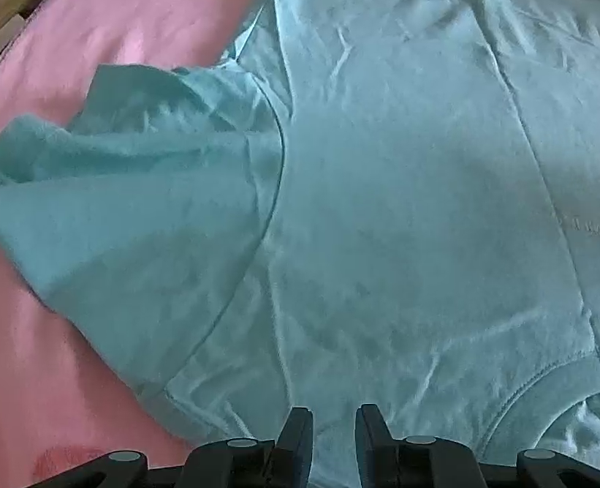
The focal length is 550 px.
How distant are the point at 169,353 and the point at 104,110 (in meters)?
0.133

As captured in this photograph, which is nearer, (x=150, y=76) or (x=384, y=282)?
(x=384, y=282)

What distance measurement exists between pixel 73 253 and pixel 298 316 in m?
0.089

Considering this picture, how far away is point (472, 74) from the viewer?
1.003 feet

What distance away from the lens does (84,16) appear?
12.42 inches

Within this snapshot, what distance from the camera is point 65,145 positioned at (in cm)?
20.9

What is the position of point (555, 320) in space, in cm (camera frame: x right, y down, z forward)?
(10.6, 3.0, 20.6)

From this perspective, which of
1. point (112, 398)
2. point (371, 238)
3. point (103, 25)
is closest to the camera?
point (112, 398)

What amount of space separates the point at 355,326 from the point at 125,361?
0.083 meters

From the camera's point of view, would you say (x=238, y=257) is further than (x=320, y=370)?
Yes

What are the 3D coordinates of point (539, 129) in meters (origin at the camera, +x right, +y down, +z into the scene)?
(0.134, -0.067, 0.282)

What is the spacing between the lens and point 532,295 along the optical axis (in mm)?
212

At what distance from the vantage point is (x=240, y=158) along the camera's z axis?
23.6 centimetres

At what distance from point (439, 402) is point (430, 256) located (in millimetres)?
63

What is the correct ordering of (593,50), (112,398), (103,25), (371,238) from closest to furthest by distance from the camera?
(112,398) < (371,238) < (103,25) < (593,50)

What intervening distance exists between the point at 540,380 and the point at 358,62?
199 millimetres

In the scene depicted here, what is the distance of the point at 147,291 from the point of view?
0.632ft

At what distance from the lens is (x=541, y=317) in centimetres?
20.6

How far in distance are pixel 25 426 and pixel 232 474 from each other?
108mm

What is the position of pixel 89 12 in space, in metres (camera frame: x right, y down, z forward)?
(-0.140, -0.155, 0.319)

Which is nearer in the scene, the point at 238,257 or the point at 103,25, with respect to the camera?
the point at 238,257

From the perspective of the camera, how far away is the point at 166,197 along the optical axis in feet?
0.706

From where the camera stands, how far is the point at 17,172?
0.206m
